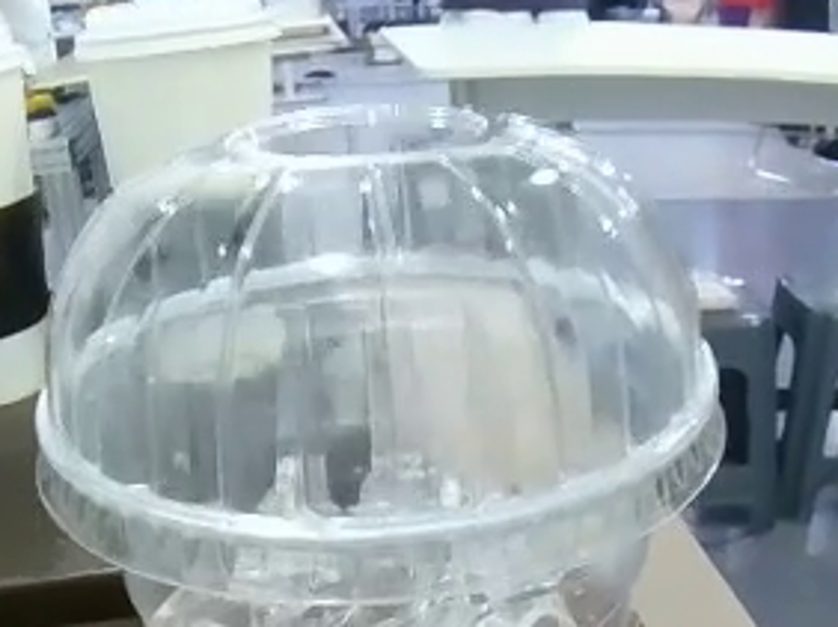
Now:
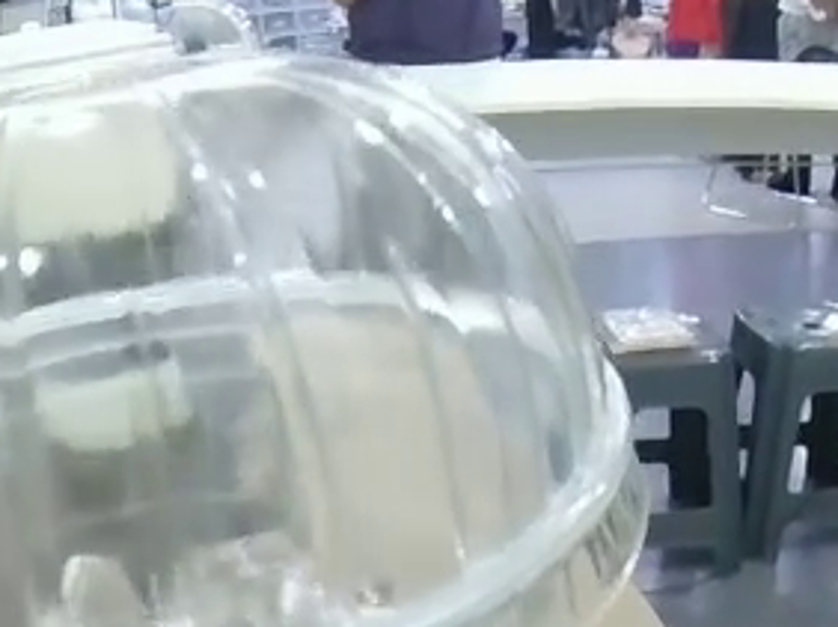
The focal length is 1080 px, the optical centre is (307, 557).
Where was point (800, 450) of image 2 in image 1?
[837, 415]
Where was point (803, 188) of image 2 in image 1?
out of view
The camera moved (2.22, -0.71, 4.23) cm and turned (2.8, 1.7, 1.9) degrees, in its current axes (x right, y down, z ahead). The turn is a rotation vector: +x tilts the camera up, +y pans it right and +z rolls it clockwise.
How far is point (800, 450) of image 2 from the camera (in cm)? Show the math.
In image 1: (837, 415)
Lens distortion: too large to triangulate
Depth ≈ 203.0 cm
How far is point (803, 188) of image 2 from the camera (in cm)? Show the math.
In image 1: out of view, so can't triangulate
Depth ≈ 449.9 cm
